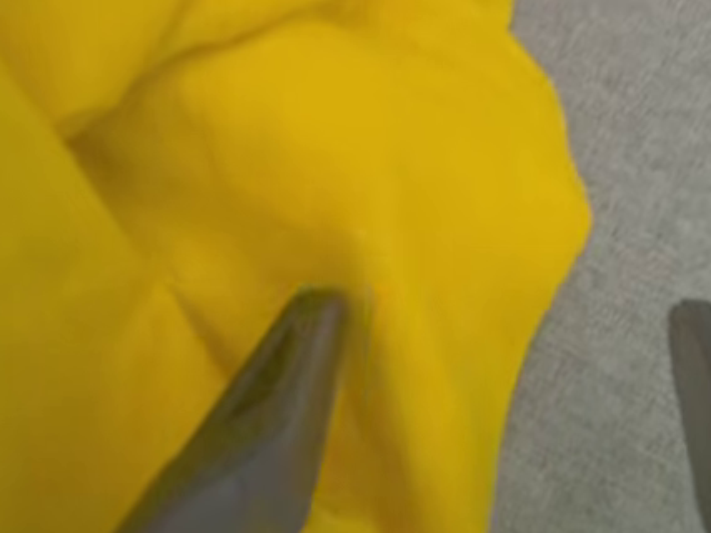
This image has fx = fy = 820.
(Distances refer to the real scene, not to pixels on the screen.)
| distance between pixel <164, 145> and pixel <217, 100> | 10 millimetres |
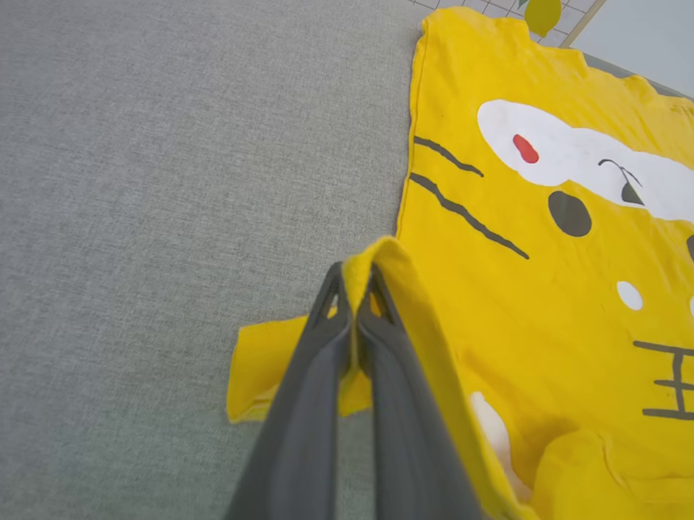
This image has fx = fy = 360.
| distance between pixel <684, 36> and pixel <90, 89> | 1338 millimetres |
